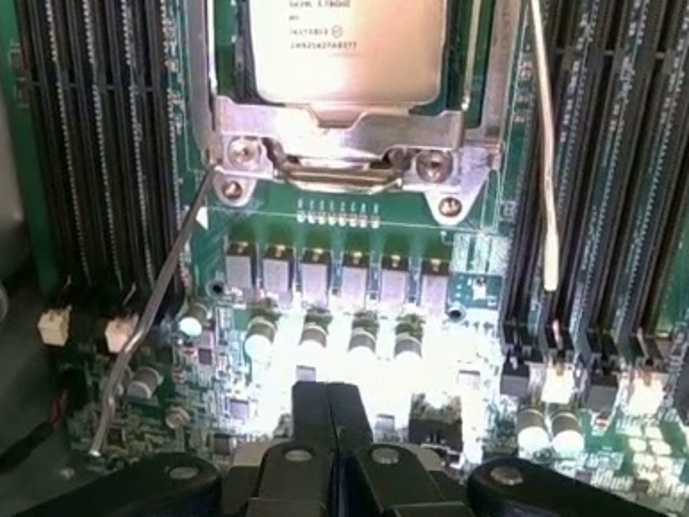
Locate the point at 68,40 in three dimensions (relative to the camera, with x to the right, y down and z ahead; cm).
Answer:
(-6.9, -5.5, 16.8)

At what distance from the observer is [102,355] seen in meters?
0.222

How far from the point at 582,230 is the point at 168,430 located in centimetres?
14.5

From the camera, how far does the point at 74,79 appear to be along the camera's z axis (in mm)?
173

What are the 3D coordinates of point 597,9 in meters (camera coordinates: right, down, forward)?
(0.054, -0.053, 0.152)

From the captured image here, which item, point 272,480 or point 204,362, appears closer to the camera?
point 272,480

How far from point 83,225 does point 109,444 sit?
87 mm

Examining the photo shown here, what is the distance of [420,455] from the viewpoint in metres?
0.118

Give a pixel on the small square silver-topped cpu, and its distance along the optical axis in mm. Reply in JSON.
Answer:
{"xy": [350, 11], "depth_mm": 152}

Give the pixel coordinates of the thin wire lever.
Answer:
[541, 73]

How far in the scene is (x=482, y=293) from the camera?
0.193m

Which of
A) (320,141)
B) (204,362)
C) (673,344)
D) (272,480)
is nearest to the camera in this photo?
(272,480)

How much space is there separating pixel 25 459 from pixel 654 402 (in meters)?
0.178

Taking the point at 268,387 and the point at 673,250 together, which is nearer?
the point at 673,250

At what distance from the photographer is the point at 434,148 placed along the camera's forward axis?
0.545 ft

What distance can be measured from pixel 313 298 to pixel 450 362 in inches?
1.71

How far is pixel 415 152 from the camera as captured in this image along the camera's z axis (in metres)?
0.171

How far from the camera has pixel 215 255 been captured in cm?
19.7

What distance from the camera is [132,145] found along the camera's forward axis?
18.1cm
